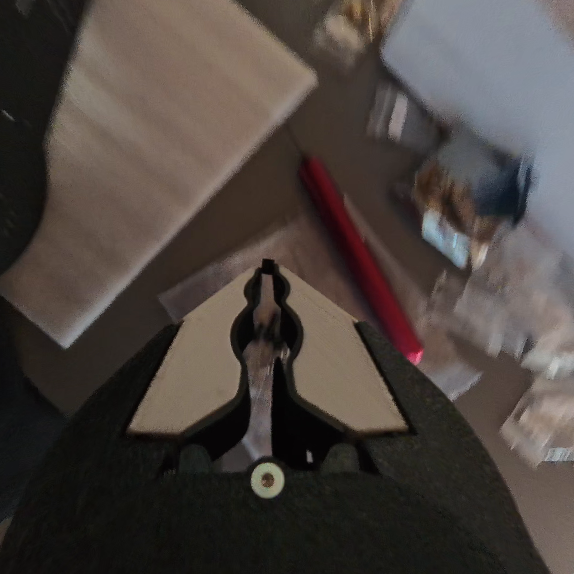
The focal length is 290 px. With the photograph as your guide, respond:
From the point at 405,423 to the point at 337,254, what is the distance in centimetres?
17.3

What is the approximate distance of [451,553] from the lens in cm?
4.3

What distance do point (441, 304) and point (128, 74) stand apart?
0.985 ft

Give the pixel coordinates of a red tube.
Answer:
(358, 255)

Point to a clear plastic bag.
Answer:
[188, 294]

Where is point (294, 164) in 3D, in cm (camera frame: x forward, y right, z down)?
(23.2, 0.4, -9.6)

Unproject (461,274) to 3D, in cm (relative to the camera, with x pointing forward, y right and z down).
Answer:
(24.3, 14.0, -0.9)

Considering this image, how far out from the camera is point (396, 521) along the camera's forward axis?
0.046 metres

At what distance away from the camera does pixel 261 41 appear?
0.237 metres

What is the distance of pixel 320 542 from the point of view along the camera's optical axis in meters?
0.043

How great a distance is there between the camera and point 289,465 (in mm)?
201

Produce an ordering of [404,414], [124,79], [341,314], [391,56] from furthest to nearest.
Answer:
[391,56] → [124,79] → [341,314] → [404,414]

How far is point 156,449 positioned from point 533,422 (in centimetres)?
29.2

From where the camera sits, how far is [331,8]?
25.1cm

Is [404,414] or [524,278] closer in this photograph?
[404,414]

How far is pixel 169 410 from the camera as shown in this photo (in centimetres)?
6.5

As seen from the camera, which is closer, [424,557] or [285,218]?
[424,557]

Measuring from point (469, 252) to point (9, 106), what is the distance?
322 mm

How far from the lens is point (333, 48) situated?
9.69 inches
